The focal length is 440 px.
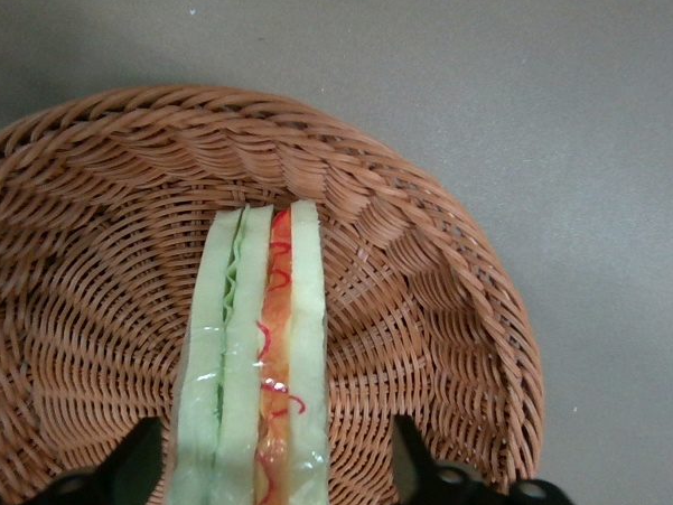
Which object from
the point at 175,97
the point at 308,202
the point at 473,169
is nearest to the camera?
the point at 175,97

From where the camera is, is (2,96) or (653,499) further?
(653,499)

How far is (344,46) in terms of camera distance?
0.199 m

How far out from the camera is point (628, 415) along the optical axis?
242mm

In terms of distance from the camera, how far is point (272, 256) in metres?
0.166

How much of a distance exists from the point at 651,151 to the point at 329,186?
6.24 inches

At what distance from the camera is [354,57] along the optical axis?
0.655 feet

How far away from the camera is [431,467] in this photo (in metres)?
0.112

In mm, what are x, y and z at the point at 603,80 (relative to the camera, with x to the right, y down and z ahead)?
(124, -80, 201)

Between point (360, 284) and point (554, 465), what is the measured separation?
0.537ft

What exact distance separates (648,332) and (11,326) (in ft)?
1.081

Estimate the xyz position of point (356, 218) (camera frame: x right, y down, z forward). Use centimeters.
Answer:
(0.9, -1.5, 18.9)

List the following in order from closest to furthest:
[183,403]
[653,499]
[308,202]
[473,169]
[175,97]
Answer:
[183,403] < [175,97] < [308,202] < [473,169] < [653,499]

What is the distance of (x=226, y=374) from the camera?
142 mm

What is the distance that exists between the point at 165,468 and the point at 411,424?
8.0 cm

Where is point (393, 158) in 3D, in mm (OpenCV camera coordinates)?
(22, -35, 164)

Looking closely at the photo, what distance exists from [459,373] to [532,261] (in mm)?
70

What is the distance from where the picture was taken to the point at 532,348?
6.83 inches

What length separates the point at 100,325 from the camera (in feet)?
0.710

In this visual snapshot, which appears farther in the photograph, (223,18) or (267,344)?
(223,18)

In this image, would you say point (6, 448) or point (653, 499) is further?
point (653, 499)

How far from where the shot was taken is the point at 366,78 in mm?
202
